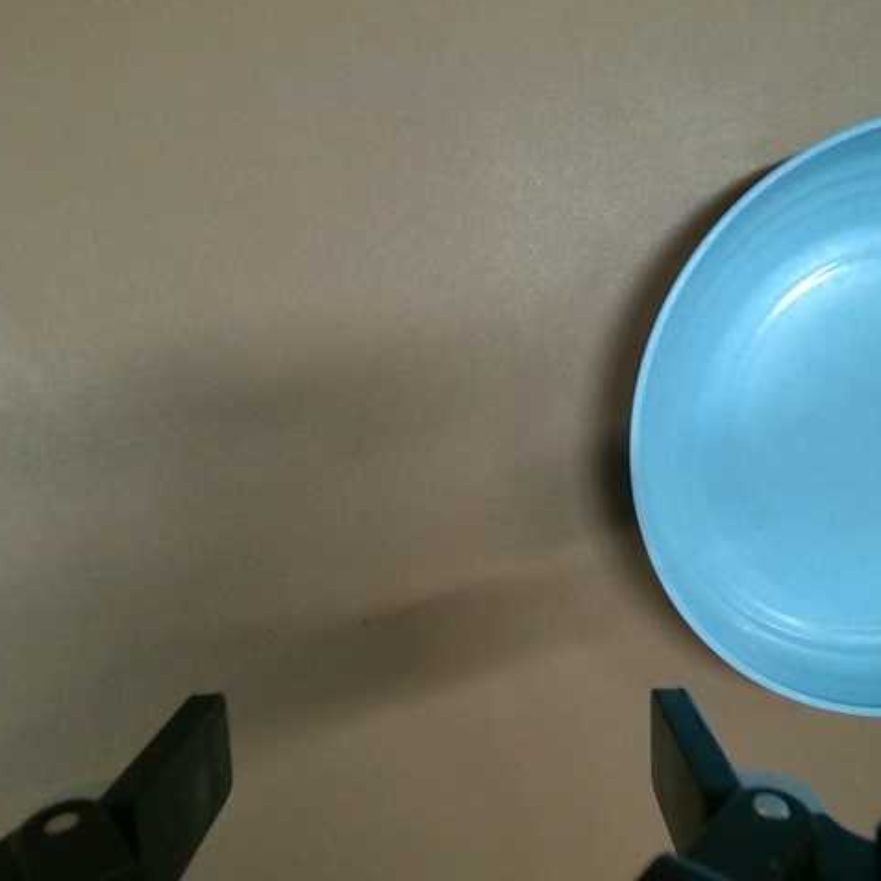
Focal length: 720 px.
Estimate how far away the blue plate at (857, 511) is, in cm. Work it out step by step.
Physical size ≈ 18.9 cm
Opposite edges: (854, 128), (854, 711)
Apparent size = 711 - 128 = 583 px
Distance = focal length * physical size / apparent size = 720 * 18.9 / 583 = 23.3 cm
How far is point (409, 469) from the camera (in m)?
0.24
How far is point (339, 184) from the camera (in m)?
0.23
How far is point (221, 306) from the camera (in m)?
0.23
